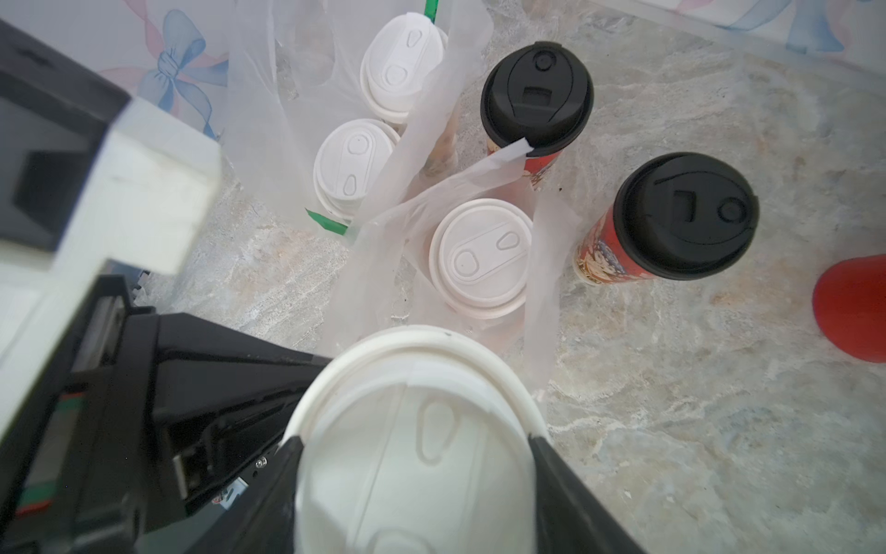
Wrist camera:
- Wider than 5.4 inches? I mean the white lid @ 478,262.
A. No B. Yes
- A
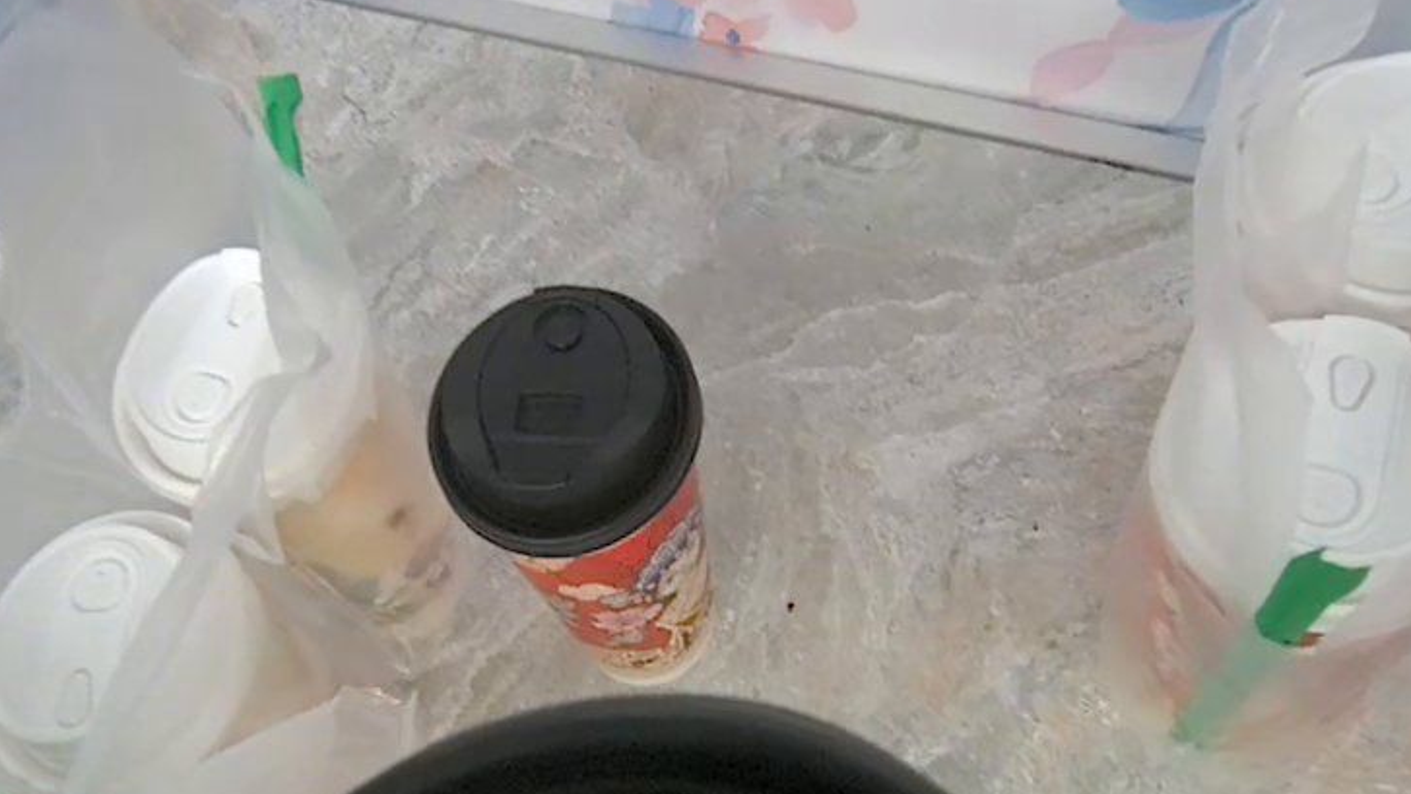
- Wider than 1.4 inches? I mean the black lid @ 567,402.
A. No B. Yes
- B
